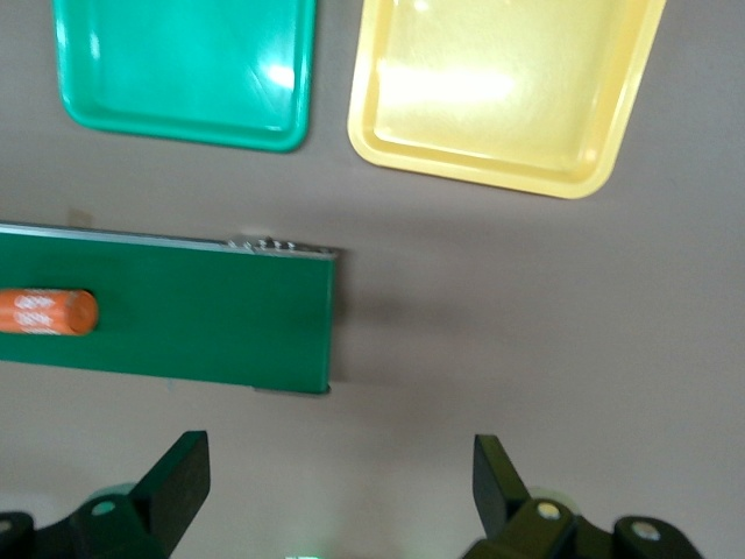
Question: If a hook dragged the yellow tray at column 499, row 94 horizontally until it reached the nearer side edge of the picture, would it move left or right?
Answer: right

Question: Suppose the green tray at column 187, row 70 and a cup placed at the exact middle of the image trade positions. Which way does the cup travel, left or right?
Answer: left

